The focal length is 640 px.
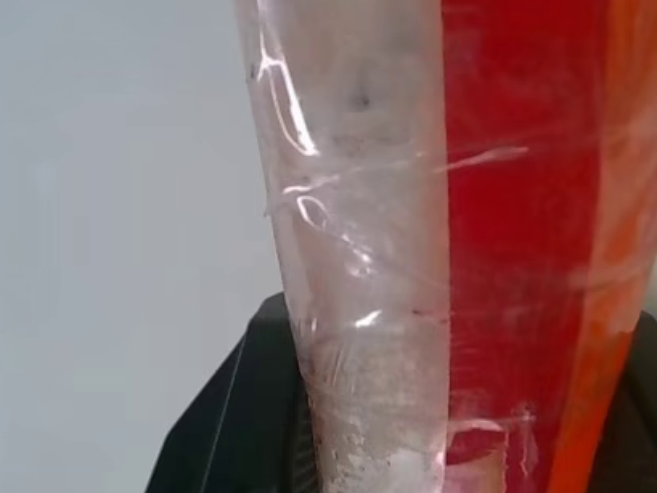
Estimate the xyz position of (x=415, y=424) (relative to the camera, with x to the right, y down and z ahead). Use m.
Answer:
(0.009, 0.019, 0.067)

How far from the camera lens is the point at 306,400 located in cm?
7.1

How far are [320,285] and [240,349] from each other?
0.015 meters

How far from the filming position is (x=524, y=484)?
6.9 cm

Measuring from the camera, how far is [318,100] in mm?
62

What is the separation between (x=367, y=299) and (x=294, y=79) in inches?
0.90

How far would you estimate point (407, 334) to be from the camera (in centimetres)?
6.4

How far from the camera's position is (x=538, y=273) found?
0.196 feet

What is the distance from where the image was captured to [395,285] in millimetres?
63

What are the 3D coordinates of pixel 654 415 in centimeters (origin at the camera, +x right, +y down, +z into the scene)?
(3.2, 1.6, 5.9)

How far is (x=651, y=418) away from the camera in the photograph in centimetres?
5.9

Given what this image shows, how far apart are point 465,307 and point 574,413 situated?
18mm

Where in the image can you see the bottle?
(511,175)

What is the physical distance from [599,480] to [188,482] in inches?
1.73

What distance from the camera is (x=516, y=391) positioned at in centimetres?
6.4
